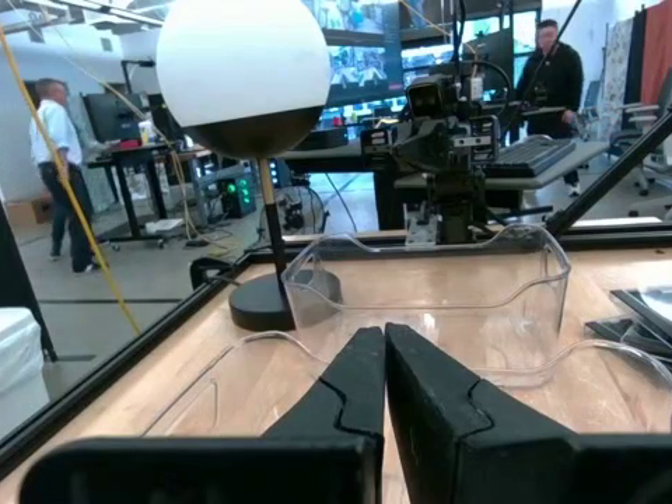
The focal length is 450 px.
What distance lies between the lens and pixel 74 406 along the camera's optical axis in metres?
0.435

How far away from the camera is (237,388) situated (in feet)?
1.466

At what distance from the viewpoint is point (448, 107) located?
1.877 feet

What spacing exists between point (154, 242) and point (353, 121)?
329.3 centimetres

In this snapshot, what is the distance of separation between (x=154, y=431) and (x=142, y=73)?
445.9 cm

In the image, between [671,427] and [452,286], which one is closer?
[671,427]

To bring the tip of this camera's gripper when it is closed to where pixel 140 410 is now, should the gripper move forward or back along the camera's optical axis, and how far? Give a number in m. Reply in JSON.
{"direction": "forward", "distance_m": 0.319}

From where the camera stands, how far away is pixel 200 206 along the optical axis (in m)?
4.197

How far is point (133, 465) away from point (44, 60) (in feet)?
16.879

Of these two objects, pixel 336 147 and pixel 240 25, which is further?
pixel 336 147

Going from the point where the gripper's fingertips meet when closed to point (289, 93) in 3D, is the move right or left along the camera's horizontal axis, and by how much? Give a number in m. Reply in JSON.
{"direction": "left", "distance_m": 0.061}

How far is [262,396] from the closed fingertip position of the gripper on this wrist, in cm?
35.0

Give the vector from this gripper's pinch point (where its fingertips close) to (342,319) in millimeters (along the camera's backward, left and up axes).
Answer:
(-449, 3, -63)

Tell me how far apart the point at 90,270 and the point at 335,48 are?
3.209 m

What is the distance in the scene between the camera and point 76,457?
0.034 meters

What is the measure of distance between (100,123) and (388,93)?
9.958 feet

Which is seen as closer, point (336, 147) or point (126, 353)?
point (126, 353)

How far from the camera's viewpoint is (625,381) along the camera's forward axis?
0.388 meters

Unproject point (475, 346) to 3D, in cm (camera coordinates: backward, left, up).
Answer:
(-46.7, -14.4, -9.8)

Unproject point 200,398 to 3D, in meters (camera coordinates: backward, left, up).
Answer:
(-0.438, 0.131, -0.142)

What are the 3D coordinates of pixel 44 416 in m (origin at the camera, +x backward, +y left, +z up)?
(-0.411, 0.268, -0.151)

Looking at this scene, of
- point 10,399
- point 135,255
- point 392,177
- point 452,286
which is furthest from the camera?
point 135,255

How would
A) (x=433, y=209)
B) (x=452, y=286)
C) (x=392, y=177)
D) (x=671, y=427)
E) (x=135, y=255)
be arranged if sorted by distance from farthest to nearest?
(x=135, y=255) > (x=392, y=177) > (x=433, y=209) > (x=452, y=286) > (x=671, y=427)

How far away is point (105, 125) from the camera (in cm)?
371.2

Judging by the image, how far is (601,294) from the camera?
0.546 metres

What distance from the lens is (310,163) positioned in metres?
1.309

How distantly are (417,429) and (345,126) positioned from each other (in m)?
1.346
